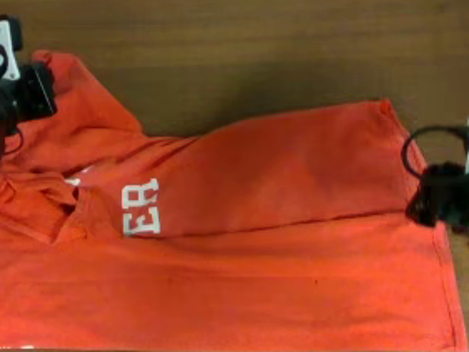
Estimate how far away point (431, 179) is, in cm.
80.2
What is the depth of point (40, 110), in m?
0.942
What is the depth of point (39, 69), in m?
0.917
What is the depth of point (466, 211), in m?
0.777
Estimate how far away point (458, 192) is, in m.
0.784
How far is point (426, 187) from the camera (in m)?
0.802
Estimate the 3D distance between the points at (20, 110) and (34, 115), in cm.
3.4
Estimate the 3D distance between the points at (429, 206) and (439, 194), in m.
0.026
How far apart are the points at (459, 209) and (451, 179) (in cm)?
3.2
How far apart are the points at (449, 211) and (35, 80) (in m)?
0.502
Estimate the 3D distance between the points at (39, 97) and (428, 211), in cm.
47.7
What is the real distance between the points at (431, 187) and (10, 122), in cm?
48.5
